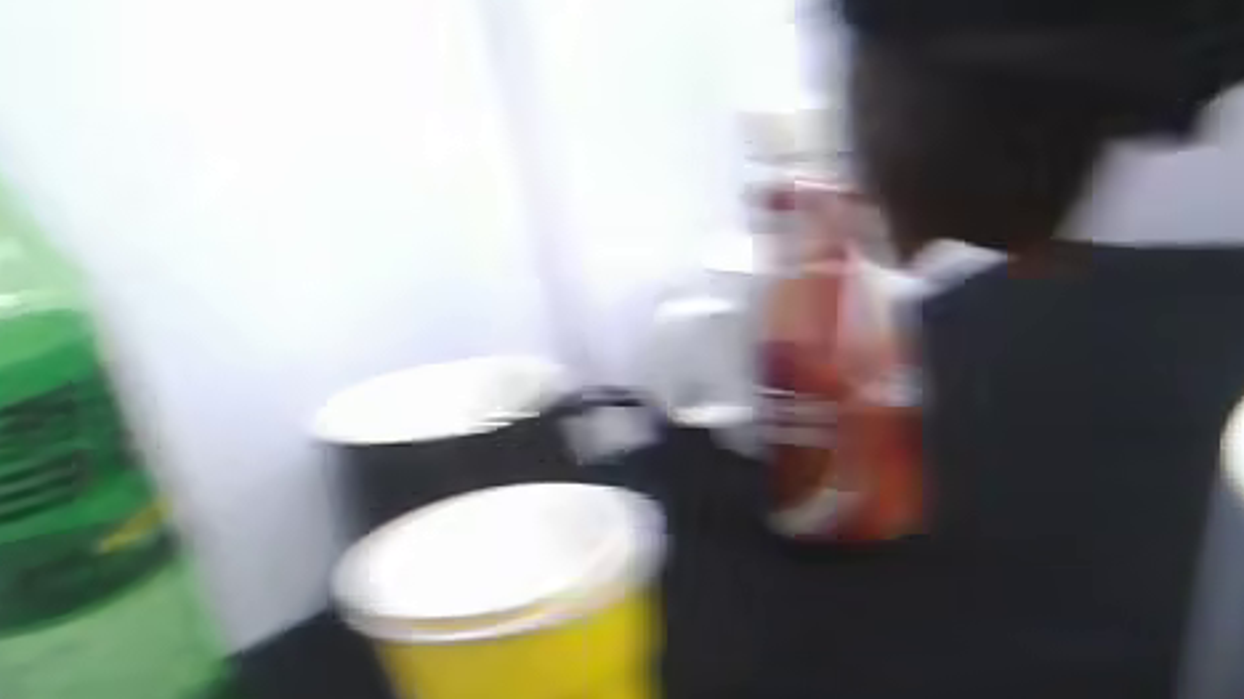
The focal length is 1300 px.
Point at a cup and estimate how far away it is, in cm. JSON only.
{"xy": [501, 601], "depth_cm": 29.8}
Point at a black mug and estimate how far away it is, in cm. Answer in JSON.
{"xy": [418, 437], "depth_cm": 41.1}
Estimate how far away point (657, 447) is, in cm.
60.5
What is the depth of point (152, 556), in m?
0.308
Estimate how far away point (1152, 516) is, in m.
0.472
